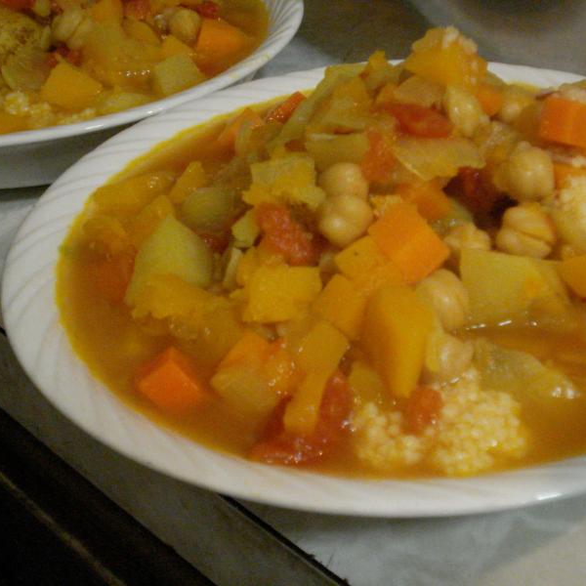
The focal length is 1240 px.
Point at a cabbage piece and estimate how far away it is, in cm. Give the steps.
Location: (437, 155)
Edge pixels: (394, 153), (482, 157)
Size in the image = sqrt((482 - 394)^2 + (157 - 153)^2) = 88 px
Real size ≈ 2.1 cm
Depth = focal length * real size / size in the image = 1240 * 2.1 / 88 = 29.6 cm
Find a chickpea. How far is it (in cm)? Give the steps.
Location: (445, 298)
Edge pixels: (432, 273), (462, 325)
Size in the image = sqrt((462 - 432)^2 + (325 - 273)^2) = 60 px
Real size ≈ 1.3 cm
Depth = focal length * real size / size in the image = 1240 * 1.3 / 60 = 26.9 cm
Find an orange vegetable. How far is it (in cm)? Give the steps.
Location: (408, 241)
Edge pixels: (384, 214), (434, 270)
Size in the image = sqrt((434 - 384)^2 + (270 - 214)^2) = 75 px
Real size ≈ 1.7 cm
Depth = focal length * real size / size in the image = 1240 * 1.7 / 75 = 28.1 cm
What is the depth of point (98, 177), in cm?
33.0
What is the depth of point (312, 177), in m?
0.290
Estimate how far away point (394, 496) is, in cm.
23.3
